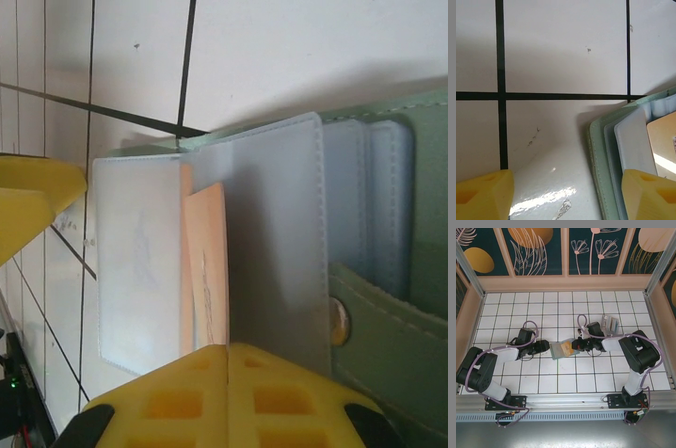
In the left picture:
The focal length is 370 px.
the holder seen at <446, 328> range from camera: 0.062 m
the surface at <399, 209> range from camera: 0.078 m
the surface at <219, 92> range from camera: 0.124 m
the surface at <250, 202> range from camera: 0.099 m
